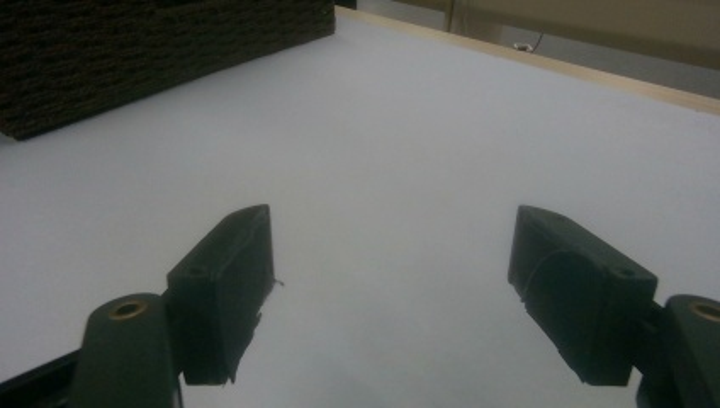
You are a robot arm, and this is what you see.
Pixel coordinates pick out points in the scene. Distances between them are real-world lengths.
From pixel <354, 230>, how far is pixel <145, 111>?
about 253 millimeters

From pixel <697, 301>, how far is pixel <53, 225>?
about 309 millimeters

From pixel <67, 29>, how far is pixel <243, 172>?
about 194 millimeters

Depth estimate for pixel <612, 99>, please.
about 359 millimeters

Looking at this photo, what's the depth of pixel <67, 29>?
about 299 millimeters

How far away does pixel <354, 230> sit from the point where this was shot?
about 232 millimeters

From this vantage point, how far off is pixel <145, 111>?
about 347 millimeters

